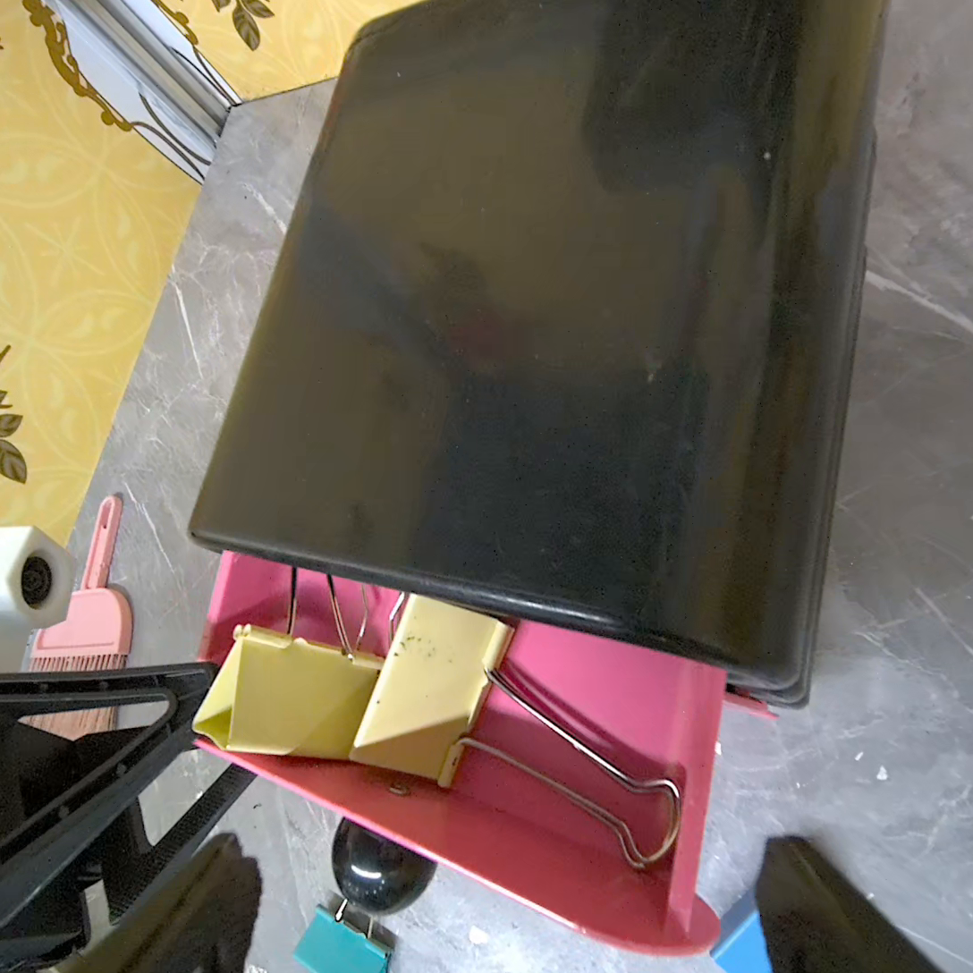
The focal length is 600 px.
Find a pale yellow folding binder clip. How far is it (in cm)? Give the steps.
Position in the image: (451, 645)
Opposite edges: (380, 673), (478, 710)
Span in pixels = sqrt((478 - 380)^2 + (710 - 673)^2) = 105 px
Actual span ≈ 3.3 cm
Distance from the camera = focal length * actual span / span in pixels = 600 * 3.3 / 105 = 18.9 cm
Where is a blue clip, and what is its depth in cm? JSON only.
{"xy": [343, 958], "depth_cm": 31.5}
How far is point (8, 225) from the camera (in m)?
0.552
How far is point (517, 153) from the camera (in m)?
0.174
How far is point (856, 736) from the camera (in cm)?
25.5
